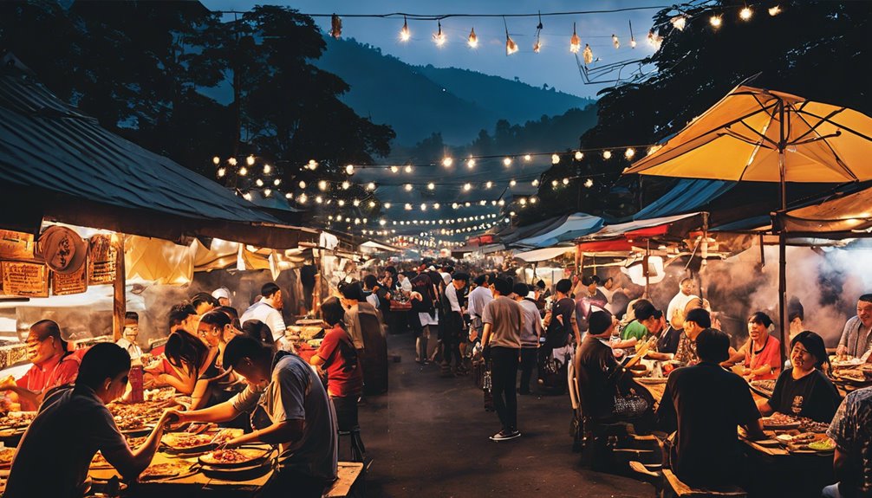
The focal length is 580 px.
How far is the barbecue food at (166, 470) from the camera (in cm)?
427.9
